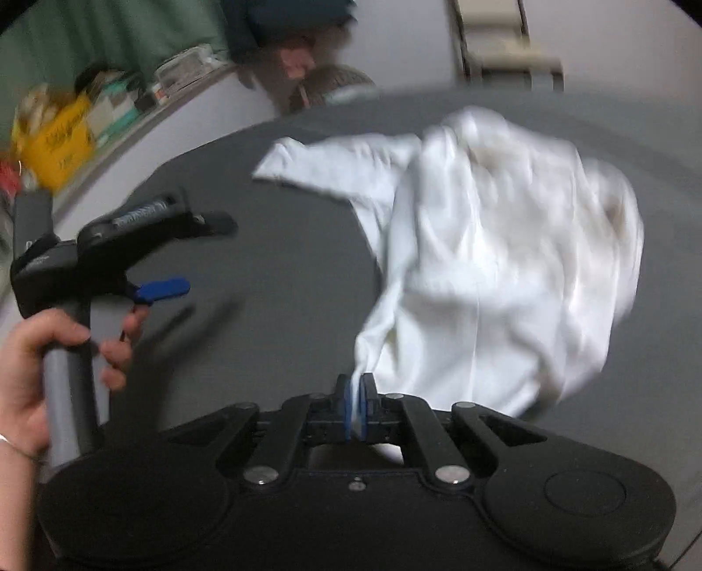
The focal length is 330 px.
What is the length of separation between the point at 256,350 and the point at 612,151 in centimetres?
49.1

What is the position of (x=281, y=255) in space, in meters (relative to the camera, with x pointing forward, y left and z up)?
(0.309, 0.073, 0.047)

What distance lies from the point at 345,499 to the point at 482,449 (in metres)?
0.03

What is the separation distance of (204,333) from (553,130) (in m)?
0.50

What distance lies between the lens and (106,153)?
537mm

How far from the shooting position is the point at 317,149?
1.411 feet

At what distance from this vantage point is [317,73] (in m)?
1.08

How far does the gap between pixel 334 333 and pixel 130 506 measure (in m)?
0.20

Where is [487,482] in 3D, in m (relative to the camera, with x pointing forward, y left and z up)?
(0.052, -0.024, -0.033)

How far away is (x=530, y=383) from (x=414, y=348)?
7.0cm

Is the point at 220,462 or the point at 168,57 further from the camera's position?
the point at 168,57

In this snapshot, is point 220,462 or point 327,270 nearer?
point 220,462

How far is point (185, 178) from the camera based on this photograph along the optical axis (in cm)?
51.3

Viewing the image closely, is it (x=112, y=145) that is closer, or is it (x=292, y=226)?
(x=292, y=226)

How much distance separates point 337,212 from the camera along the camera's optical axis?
33.2 centimetres

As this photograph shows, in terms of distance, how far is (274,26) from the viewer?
0.73 meters

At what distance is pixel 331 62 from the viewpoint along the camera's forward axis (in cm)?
107.5

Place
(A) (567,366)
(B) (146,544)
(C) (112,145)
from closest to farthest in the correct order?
1. (B) (146,544)
2. (A) (567,366)
3. (C) (112,145)

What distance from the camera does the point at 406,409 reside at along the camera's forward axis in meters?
0.09

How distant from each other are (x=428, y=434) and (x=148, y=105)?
1144mm

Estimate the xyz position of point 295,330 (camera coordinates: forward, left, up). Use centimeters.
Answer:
(25.3, 4.8, -1.9)

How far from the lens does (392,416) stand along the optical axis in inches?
3.82

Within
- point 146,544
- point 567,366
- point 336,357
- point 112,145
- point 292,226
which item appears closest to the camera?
point 146,544
